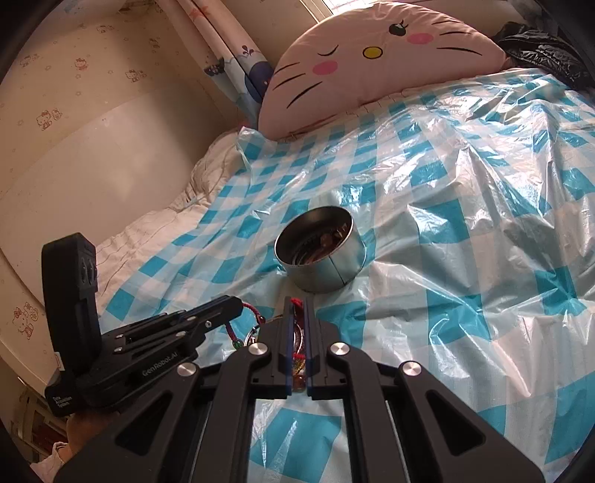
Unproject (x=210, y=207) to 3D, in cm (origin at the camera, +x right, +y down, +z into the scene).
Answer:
(-24.9, -11.7, 60.4)

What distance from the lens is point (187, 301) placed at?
1.112 ft

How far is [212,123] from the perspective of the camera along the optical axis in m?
1.08

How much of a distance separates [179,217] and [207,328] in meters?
0.53

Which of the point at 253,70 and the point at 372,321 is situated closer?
the point at 372,321

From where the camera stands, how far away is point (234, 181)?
0.68 meters

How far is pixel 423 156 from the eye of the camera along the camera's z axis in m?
0.31

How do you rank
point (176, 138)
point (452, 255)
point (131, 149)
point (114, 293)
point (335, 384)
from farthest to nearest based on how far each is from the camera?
point (176, 138)
point (131, 149)
point (114, 293)
point (452, 255)
point (335, 384)

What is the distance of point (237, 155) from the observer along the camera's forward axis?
74.5cm

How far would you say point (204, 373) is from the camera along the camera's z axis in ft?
0.22

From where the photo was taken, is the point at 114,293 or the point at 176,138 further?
the point at 176,138

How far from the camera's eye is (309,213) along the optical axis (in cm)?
29.5

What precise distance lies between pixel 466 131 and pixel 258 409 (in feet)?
1.73

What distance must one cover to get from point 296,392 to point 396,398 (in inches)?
5.03

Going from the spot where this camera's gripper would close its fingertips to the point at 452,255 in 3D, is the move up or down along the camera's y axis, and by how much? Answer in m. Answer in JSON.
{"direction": "up", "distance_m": 0.030}

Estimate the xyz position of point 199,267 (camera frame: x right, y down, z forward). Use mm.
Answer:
(-185, 33, 397)

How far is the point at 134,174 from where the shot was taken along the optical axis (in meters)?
0.70

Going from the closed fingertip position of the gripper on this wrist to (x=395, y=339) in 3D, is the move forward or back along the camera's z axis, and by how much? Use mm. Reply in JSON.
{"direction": "forward", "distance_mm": 27}

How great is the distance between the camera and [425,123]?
0.40 meters

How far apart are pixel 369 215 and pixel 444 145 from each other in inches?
7.54

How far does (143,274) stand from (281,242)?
30.9 centimetres

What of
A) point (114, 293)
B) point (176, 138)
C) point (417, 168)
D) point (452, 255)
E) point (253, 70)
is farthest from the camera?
point (176, 138)

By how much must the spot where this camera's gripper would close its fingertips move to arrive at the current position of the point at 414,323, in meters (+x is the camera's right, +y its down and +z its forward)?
(0.091, 0.022, 0.030)

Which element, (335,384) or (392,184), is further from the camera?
(392,184)

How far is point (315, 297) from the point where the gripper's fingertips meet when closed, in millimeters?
123

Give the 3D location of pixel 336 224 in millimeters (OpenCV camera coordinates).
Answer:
(47, -31, 281)

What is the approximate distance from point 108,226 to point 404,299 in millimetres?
894
